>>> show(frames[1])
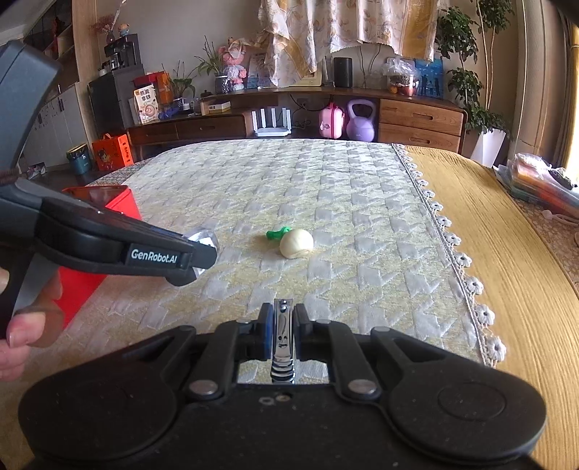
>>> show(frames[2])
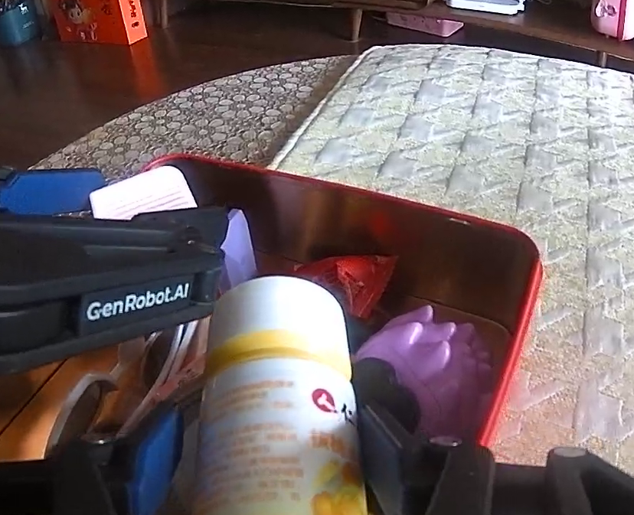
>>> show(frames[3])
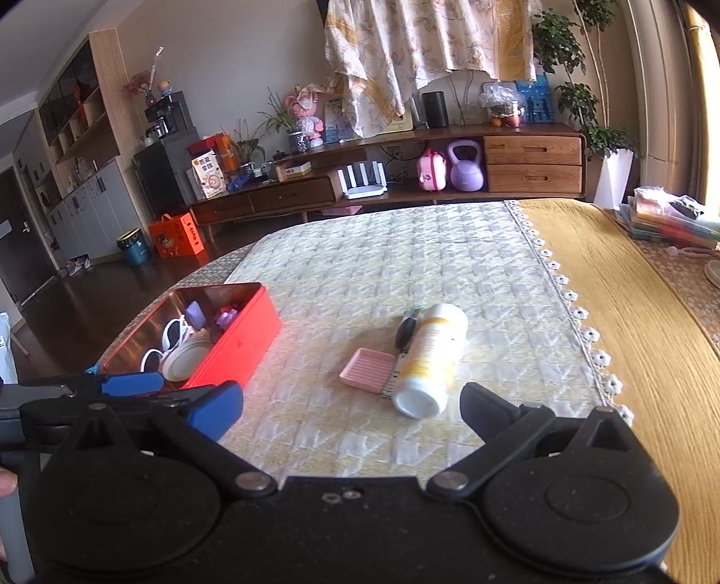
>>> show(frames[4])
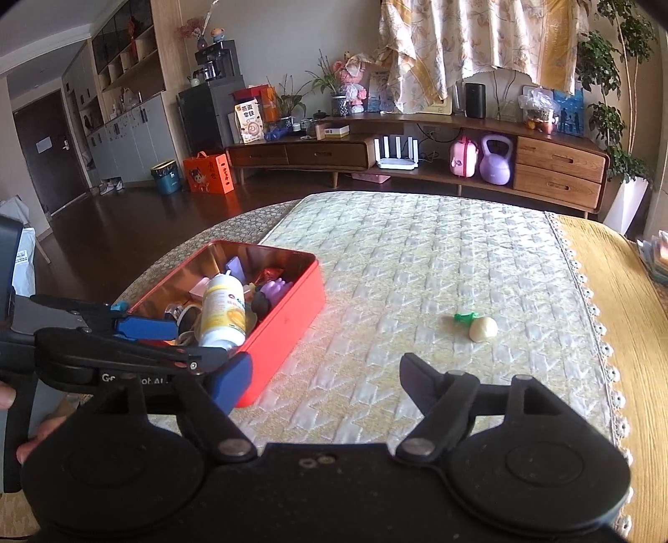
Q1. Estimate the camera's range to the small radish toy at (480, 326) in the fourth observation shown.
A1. 29.4 cm.

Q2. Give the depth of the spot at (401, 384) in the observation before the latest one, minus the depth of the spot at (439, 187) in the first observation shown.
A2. -9.9 cm.

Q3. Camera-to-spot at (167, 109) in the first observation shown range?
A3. 187.2 cm.

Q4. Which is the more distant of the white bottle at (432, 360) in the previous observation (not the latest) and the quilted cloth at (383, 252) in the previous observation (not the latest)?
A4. The quilted cloth.

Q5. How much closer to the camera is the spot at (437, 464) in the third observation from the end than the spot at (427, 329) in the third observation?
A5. 19.6 cm.

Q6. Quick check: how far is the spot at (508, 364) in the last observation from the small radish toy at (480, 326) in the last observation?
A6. 5.1 cm.

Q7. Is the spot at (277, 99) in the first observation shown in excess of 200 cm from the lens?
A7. No.

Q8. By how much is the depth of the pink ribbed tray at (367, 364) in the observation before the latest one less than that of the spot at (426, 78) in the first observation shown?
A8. 97.3 cm.

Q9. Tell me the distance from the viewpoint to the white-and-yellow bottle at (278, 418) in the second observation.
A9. 11.5 cm.

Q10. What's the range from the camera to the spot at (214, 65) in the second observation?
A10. 175.0 cm.

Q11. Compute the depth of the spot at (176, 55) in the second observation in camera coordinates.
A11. 186.1 cm.

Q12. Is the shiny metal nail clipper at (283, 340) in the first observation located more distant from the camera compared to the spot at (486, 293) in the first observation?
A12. No.

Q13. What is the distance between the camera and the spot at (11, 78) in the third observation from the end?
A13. 200.4 cm.

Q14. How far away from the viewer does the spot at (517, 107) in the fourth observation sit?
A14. 133.6 cm.

